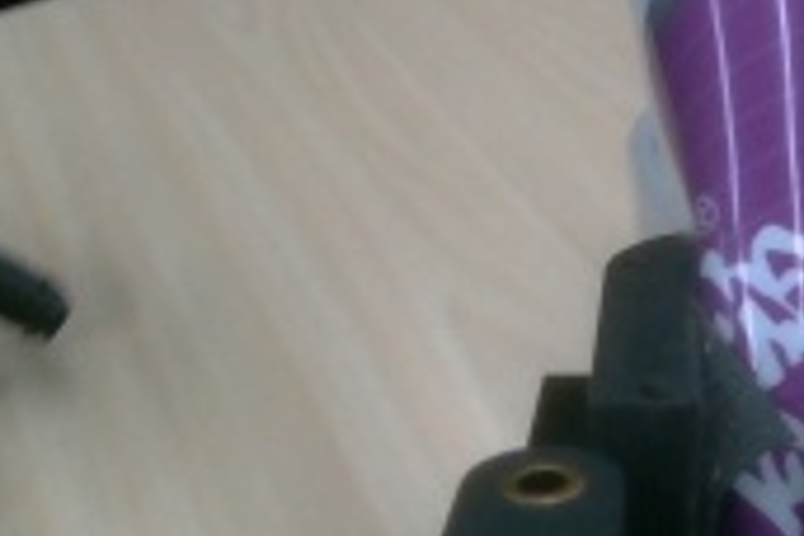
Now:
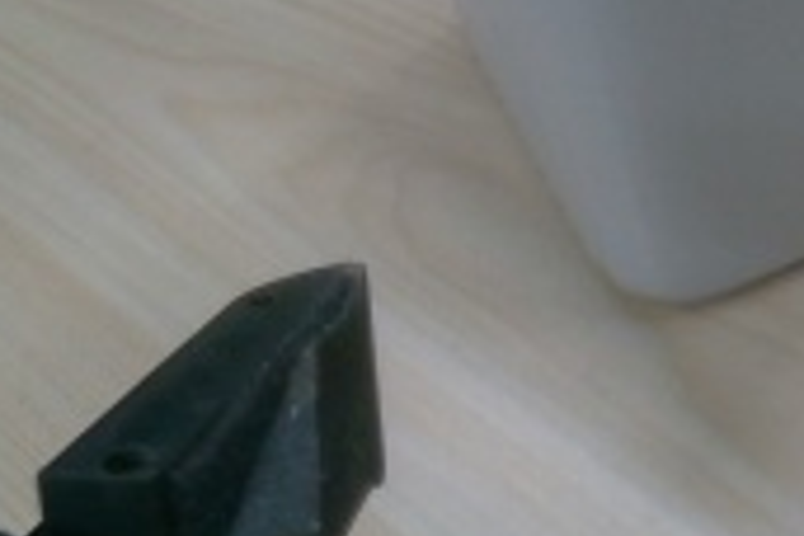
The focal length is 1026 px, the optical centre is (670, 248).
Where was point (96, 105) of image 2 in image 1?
[396, 289]
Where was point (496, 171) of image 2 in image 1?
hidden
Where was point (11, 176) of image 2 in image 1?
[320, 337]
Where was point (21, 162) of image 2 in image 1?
[329, 325]
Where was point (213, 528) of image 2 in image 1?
on the gripper
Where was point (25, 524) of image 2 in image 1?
out of view
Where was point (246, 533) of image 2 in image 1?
on the gripper
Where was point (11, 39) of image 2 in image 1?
[342, 190]
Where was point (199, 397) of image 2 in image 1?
on the gripper
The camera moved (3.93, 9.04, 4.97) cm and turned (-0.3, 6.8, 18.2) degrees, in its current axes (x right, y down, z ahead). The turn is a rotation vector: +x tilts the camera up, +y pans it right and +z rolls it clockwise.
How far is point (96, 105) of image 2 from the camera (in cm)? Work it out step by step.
Match in image 1: (396, 289)
Lens distortion: small
Corrected for the turn = (396, 289) rotated by (0.3, -6.8, -18.2) degrees = (290, 392)
Disparity in y = 392 − 105 = 287 px
Pixels from centre = 392 − 248 = 144 px
Depth = (focal length × move down − pixels from centre × move ahead) / disparity = (1026 × 9.04 − 144 × 4.97) / 287 = (9275.04 − 715.68) / 287 = 8559.36 / 287 = 29.8 cm
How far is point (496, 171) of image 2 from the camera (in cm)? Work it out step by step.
Match in image 1: hidden, so can't triangulate
Depth by eye ≈ 25.6 cm
